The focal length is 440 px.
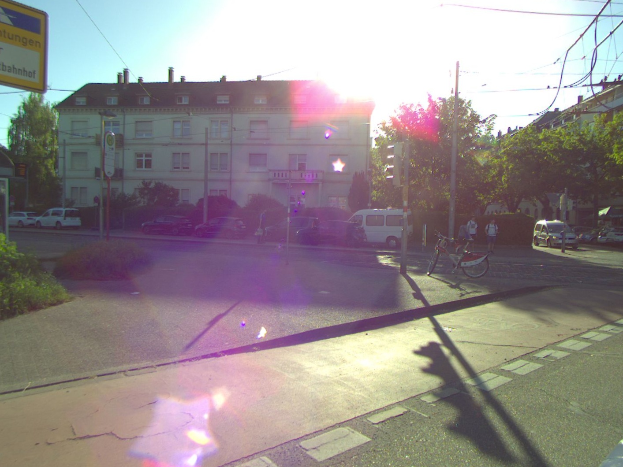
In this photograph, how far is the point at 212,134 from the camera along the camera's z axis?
4824 centimetres

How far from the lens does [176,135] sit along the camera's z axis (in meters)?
48.1

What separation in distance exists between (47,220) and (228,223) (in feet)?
61.5

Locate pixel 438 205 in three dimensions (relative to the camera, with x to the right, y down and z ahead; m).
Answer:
(9.29, -2.00, 32.79)

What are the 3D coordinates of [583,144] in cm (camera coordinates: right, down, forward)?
(2371, -748, 3970)

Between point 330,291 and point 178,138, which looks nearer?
point 330,291

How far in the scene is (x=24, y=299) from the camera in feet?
20.1

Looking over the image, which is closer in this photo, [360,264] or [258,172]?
[360,264]

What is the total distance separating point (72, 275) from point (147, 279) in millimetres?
1681

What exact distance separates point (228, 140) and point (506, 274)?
129ft

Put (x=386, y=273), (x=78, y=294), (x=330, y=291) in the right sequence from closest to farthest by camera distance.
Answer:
(x=78, y=294) < (x=330, y=291) < (x=386, y=273)

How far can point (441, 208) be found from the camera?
110 feet

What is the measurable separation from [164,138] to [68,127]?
11.6 m

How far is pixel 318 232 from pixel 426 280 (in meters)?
14.0

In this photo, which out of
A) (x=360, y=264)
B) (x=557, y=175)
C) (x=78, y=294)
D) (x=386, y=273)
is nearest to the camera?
(x=78, y=294)

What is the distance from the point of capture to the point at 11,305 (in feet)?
19.5

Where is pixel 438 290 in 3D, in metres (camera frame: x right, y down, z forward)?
(2.46, 1.07, 8.72)

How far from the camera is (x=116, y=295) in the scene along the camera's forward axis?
727 cm

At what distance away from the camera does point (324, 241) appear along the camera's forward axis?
23524mm

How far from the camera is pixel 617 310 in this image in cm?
771

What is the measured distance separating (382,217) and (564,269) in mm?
11978

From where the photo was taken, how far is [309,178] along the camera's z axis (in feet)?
149

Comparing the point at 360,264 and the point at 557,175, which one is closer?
the point at 360,264
